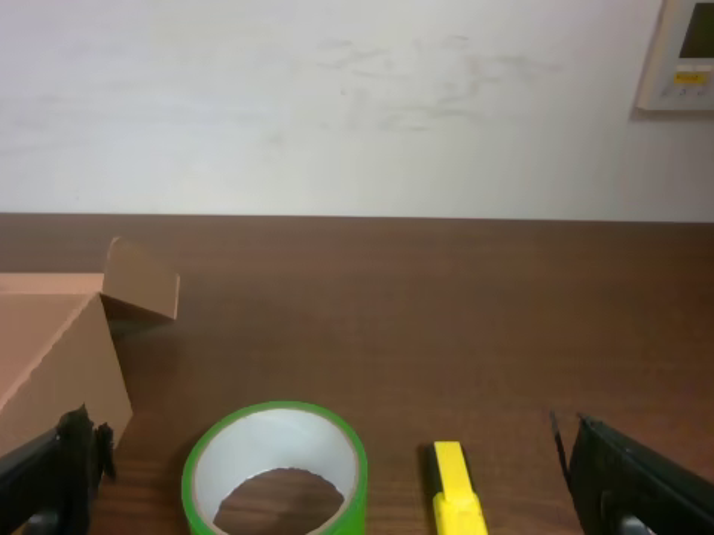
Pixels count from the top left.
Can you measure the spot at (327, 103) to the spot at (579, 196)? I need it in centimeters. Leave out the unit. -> 33.8
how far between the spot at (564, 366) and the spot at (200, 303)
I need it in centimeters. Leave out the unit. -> 31.5
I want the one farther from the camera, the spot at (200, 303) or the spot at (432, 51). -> spot at (432, 51)
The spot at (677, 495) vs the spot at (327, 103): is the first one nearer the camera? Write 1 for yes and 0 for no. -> 1
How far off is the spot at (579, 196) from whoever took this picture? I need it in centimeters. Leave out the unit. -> 62.4
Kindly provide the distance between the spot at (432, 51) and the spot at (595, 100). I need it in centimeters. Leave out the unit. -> 20.1
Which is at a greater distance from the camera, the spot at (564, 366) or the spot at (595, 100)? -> spot at (595, 100)
